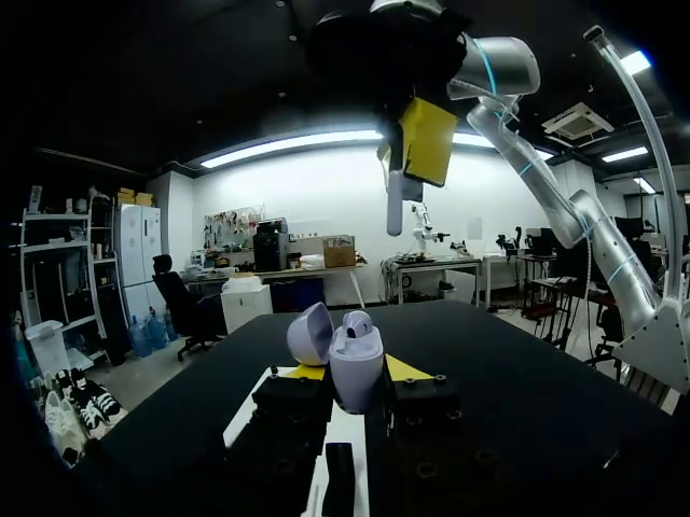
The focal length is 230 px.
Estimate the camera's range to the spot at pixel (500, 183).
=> about 2.98 m
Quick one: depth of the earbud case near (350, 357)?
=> about 0.09 m
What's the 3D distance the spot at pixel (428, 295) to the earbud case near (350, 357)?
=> about 3.00 m
